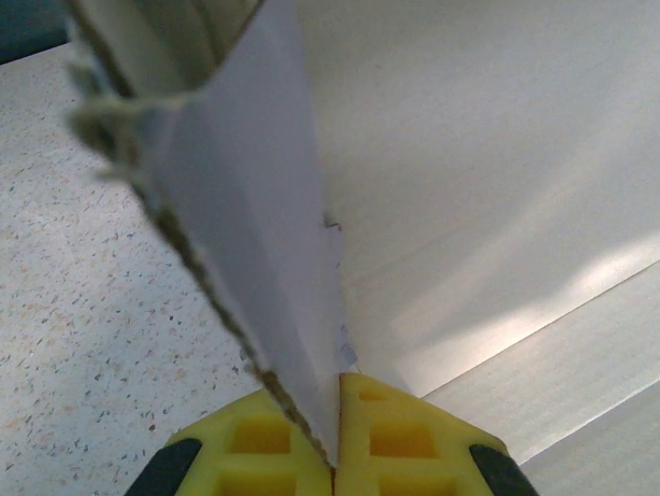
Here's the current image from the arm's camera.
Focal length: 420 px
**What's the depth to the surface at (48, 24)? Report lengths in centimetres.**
Close to 45.6 centimetres.

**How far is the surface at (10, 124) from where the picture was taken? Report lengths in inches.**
Around 13.9 inches.

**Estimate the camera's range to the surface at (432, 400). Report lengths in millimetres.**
Around 130 millimetres.

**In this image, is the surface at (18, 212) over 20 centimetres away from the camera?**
yes

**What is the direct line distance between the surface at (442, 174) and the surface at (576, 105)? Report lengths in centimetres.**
I'd say 2.8 centimetres.

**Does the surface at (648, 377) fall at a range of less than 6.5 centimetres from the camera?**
no

